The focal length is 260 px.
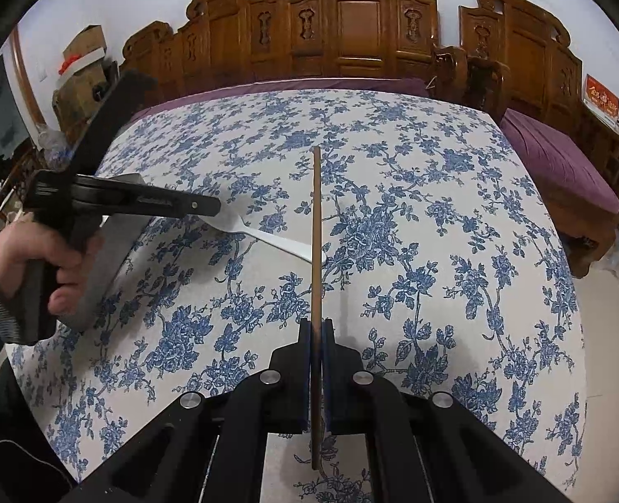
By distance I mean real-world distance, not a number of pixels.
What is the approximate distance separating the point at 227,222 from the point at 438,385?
0.245 meters

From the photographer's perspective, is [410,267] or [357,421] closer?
[357,421]

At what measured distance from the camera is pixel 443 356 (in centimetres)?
15.3

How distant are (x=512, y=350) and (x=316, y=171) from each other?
8.30 inches

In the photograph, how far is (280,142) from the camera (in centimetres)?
36.1

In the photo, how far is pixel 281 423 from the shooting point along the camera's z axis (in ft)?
0.192

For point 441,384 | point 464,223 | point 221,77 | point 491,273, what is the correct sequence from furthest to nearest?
point 221,77 → point 464,223 → point 491,273 → point 441,384

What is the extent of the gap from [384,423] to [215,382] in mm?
150

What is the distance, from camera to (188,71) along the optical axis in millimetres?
1133

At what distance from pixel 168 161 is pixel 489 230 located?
0.492 meters

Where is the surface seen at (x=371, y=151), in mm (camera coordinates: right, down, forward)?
(83, -135, 319)

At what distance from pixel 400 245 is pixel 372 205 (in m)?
0.056

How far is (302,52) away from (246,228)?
1.164m

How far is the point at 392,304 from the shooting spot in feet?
0.606

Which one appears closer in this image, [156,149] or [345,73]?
[156,149]

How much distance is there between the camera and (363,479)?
0.358 ft

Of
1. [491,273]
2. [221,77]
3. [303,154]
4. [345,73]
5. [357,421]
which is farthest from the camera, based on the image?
[221,77]

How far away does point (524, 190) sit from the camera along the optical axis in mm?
252

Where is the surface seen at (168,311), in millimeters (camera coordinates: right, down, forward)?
(-128, 52, 202)

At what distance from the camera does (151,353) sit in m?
0.177

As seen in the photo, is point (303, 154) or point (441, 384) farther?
point (303, 154)

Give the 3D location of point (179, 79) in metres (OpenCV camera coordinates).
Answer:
(-0.811, -1.084, 1.174)

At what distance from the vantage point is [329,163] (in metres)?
0.309
